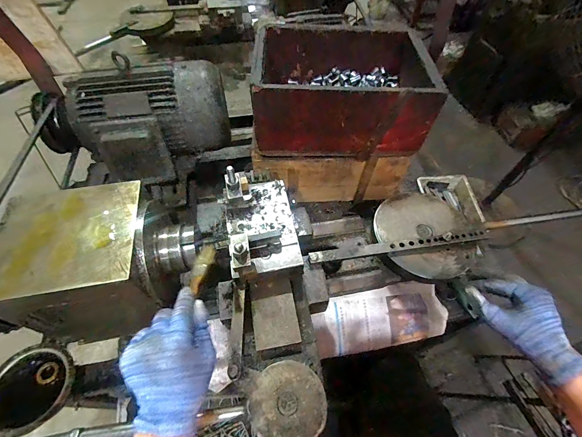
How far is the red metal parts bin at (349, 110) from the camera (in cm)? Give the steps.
Opposite edges: (250, 90), (448, 91)
Physical size: about 42.5 cm
Size in pixels = sqrt((448 - 250)^2 + (91 - 90)^2) = 198 px
Focal length: about 300 px
Depth = focal length * physical size / size in pixels = 300 * 42.5 / 198 = 64.4 cm
